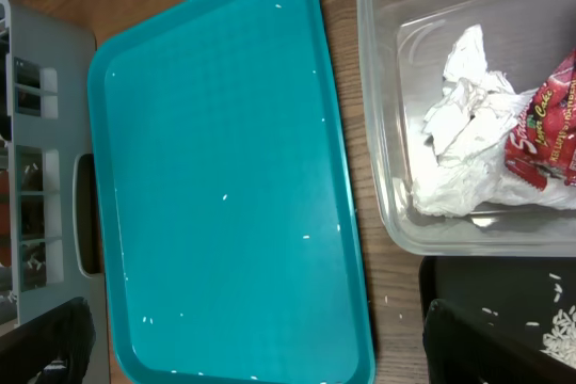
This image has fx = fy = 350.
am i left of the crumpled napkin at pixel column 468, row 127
yes
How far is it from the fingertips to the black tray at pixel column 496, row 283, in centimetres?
approximately 24.0 cm
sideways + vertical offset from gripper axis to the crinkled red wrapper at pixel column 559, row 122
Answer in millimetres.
right: 182 mm; up: 23 mm
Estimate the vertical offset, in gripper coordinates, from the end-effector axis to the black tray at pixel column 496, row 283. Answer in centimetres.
down: 9.6 cm
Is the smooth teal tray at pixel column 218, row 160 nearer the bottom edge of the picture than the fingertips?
no
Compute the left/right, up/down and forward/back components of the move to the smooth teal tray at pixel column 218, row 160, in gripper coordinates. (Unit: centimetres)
left: 4.3 cm; down: 5.1 cm; forward: 27.1 cm
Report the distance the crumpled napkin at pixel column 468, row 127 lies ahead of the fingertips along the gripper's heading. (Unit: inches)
approximately 5.7 in
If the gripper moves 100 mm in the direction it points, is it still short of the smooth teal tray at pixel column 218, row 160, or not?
yes
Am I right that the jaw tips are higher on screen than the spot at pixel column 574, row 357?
yes
